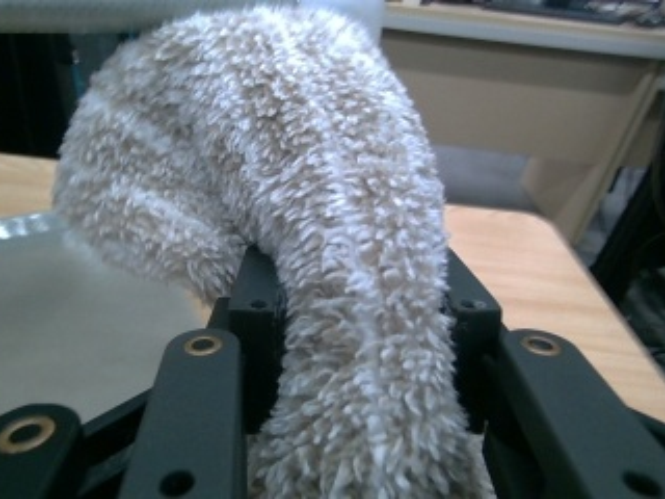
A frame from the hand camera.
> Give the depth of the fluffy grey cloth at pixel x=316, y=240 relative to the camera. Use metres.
It's roughly 0.079 m from the lens.
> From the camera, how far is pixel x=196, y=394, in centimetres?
6.0 cm or so.
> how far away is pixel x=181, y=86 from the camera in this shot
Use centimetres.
Pixel x=181, y=86 sits about 9.3 cm away.
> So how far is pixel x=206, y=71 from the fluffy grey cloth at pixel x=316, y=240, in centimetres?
About 4.4 cm, straight-line.
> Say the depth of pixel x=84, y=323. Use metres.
Estimated at 0.273 m.
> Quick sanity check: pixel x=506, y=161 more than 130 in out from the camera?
No.
